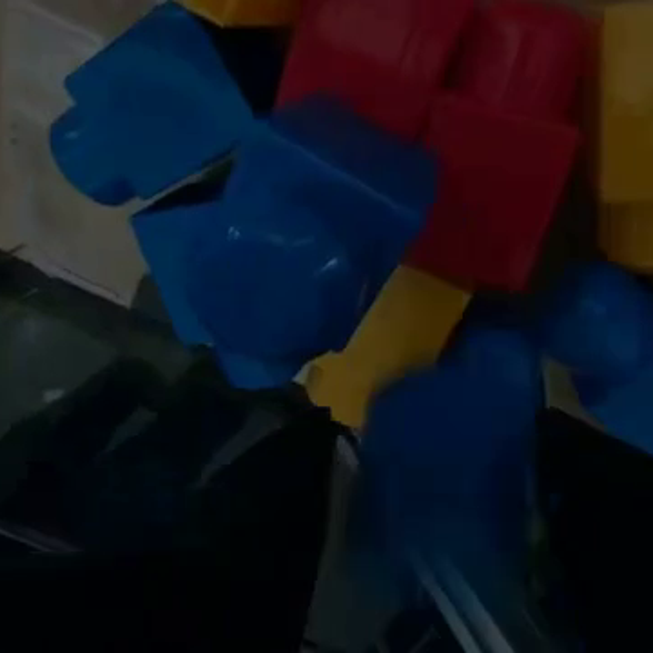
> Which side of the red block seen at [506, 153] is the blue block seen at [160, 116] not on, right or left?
Right.
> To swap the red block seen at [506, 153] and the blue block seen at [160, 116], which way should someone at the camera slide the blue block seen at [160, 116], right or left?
Right.
